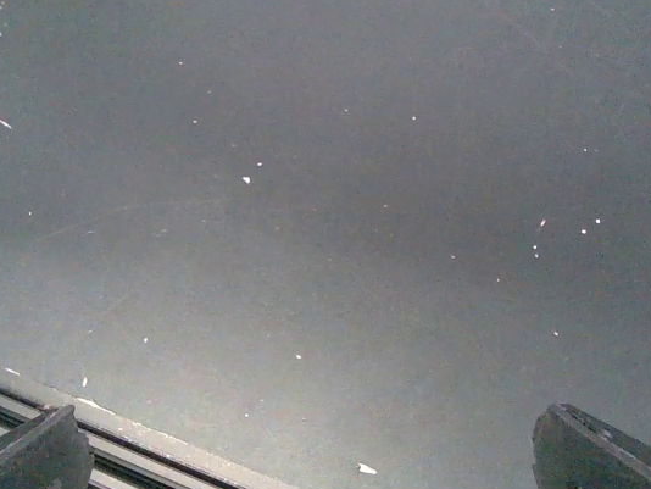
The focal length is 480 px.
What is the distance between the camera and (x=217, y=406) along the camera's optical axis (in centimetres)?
37.0

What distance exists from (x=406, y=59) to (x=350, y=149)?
0.326 ft

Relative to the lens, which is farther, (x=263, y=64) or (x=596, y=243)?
(x=263, y=64)

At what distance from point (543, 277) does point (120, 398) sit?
13.82 inches

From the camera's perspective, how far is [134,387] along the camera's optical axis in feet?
1.247

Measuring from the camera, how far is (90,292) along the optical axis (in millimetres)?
406

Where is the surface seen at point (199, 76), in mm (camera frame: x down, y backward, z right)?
(-160, -454, -120)

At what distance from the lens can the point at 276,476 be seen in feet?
1.156

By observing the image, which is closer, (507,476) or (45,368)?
(507,476)

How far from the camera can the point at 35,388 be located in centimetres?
38.9

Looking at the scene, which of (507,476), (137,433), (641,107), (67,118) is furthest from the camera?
(67,118)

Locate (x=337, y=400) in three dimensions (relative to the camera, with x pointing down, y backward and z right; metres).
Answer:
(0.120, -0.363, 0.009)

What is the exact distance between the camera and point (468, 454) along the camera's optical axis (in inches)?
13.58

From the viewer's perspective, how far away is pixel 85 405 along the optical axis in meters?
0.381

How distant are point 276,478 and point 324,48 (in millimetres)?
373

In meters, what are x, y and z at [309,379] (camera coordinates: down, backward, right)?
(0.106, -0.369, -0.013)

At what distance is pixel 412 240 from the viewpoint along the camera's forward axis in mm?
391

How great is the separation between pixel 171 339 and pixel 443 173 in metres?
0.264

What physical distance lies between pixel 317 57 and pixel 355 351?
10.53 inches

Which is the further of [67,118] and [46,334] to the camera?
[67,118]

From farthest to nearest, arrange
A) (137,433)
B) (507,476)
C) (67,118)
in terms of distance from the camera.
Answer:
1. (67,118)
2. (137,433)
3. (507,476)

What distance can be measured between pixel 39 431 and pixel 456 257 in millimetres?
345

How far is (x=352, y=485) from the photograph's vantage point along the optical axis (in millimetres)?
346
